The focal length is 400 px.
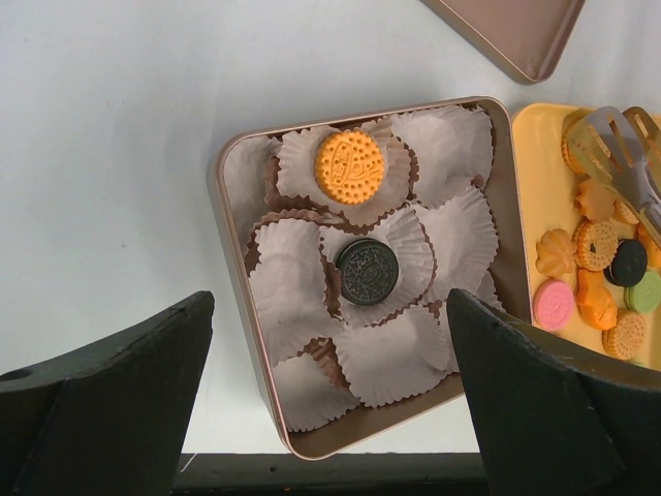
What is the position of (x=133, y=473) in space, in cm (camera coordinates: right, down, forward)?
(-4.5, 5.0, 9.0)

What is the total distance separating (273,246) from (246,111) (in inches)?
3.34

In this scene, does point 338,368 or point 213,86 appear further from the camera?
point 338,368

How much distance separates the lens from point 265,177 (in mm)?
232

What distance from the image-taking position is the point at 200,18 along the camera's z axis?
0.23 metres

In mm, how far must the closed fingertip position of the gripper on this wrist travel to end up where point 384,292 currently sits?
134

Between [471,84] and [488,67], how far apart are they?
2.1 centimetres

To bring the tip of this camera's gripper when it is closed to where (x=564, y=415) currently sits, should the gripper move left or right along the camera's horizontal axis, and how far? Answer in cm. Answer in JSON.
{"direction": "right", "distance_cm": 4.5}

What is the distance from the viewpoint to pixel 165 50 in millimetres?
227

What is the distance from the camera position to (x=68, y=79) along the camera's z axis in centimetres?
21.2

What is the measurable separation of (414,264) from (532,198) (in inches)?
5.22

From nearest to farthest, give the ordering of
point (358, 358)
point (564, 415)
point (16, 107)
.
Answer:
point (564, 415) → point (16, 107) → point (358, 358)

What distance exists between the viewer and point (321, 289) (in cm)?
25.3

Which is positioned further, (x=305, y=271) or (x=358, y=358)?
(x=358, y=358)

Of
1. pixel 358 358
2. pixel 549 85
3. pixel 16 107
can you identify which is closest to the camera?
pixel 16 107

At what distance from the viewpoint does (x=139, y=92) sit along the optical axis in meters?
0.23

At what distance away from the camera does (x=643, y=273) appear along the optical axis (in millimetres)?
381

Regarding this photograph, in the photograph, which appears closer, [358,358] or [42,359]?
[42,359]

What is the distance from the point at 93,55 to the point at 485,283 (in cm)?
28.6

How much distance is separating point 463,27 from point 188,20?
0.19m

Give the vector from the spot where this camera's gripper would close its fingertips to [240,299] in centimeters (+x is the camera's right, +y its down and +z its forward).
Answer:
(-5.1, 0.9, 7.6)

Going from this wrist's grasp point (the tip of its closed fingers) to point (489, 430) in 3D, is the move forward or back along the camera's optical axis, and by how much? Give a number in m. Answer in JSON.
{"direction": "back", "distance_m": 0.038}

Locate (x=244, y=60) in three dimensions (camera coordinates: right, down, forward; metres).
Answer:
(-0.054, -0.116, 0.244)

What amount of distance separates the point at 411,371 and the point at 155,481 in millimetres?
211

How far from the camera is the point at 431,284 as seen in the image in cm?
28.3

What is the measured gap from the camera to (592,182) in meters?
0.34

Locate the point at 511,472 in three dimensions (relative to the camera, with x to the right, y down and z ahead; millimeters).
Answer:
(43, 54, 97)
